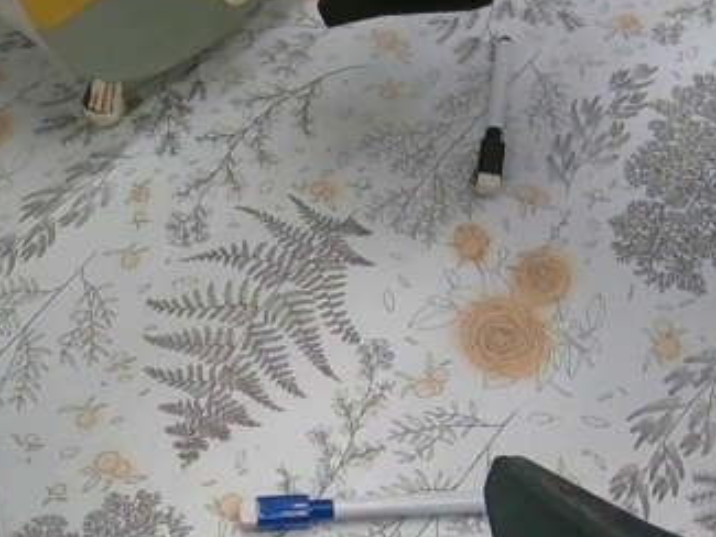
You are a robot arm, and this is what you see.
the point at 595,155 depth (from camera):
19.4 inches.
the point at 256,34 depth value:
20.6 inches.
depth reading for the point at 454,84:
20.2 inches.
point-to-point distance the point at 595,155–the point at 256,34:
8.1 inches.
distance between the point at 454,84 and the point at 435,395:
7.7 inches.
range the point at 657,119 to the point at 40,170:
13.3 inches.
